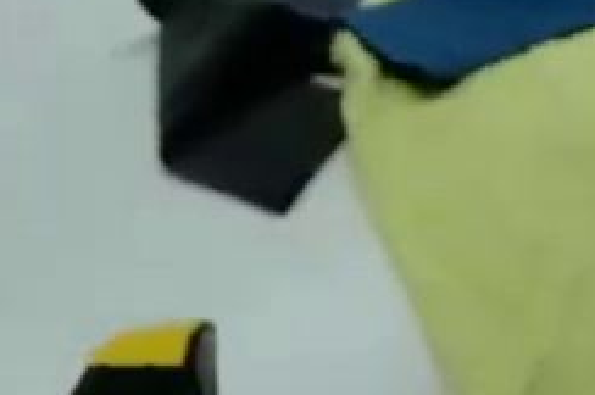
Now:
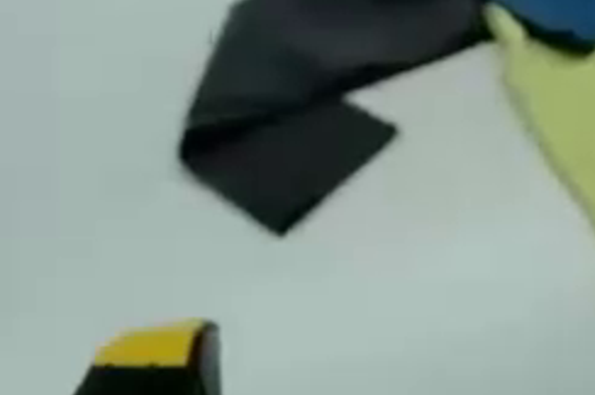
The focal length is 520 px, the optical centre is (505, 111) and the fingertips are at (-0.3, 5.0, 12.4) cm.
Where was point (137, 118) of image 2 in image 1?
[118, 117]
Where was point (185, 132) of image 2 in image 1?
[162, 128]
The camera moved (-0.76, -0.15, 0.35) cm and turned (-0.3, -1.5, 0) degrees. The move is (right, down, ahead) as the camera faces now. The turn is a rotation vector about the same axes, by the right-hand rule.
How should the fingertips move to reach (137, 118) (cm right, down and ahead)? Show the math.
In image 1: (118, 117)
Lens distortion: too large to triangulate
Estimated depth ≈ 25.2 cm
Right of the camera ≈ -21.8 cm
Down from the camera ≈ 0.4 cm
From the fingertips = (right, down, depth) - fingertips = (-21.8, 0.4, 25.2) - (-0.3, 5.0, 12.4) = (-21.5, -4.6, 12.8) cm
Between the fingers? no
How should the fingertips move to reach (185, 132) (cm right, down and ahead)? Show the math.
In image 1: (162, 128)
Lens distortion: too large to triangulate
Estimated depth ≈ 23.9 cm
Right of the camera ≈ -17.0 cm
Down from the camera ≈ 1.1 cm
From the fingertips = (right, down, depth) - fingertips = (-17.0, 1.1, 23.9) - (-0.3, 5.0, 12.4) = (-16.7, -3.9, 11.5) cm
Between the fingers? no
